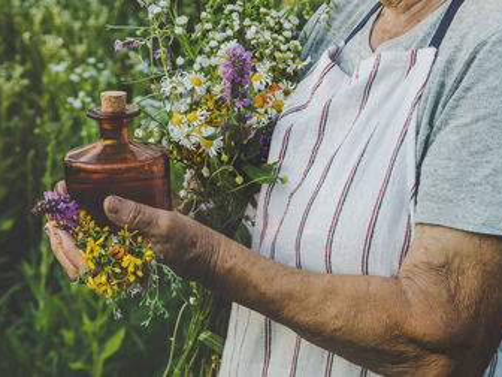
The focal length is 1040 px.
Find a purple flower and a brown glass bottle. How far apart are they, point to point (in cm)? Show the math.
Purple flower: at (238, 75), depth ≈ 106.1 cm
Brown glass bottle: at (117, 163), depth ≈ 107.3 cm
Offset across the image ≈ 15.3 cm
Depth offset = 107.3 - 106.1 = 1.2 cm
Distance = √(offset across the image² + depth offset²) = √(15.3² + 1.2²) = 15.3 cm
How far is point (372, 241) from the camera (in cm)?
99.3
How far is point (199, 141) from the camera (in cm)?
106.4
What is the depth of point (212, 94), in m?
1.073
